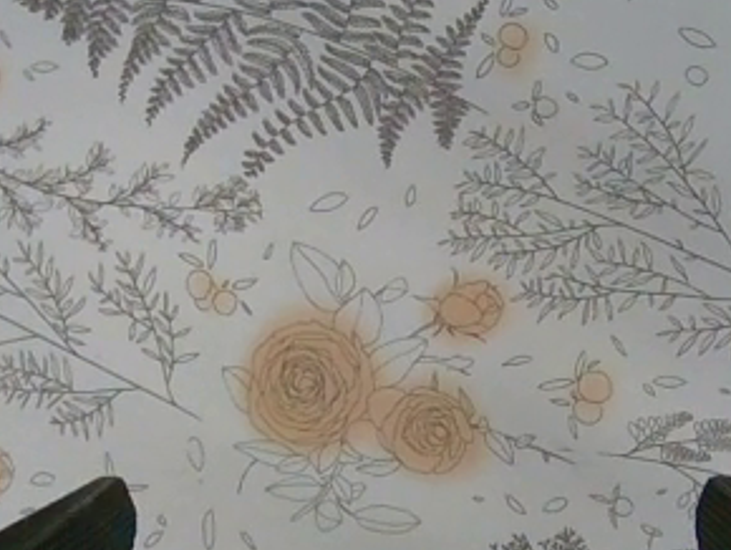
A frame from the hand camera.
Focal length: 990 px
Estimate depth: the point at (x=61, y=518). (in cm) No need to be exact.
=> Close to 12 centimetres.
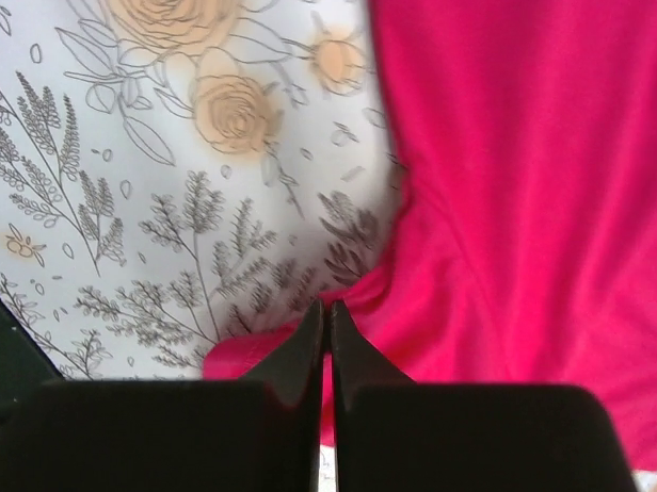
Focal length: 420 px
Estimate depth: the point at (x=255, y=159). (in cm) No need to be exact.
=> Close to 15 centimetres.
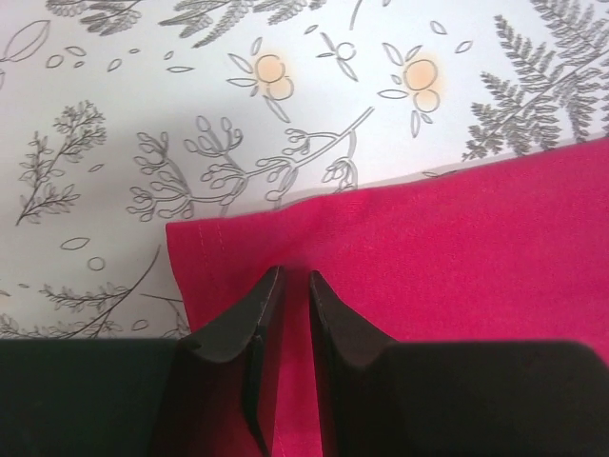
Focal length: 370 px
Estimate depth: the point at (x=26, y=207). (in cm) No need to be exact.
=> Close to 14 centimetres.
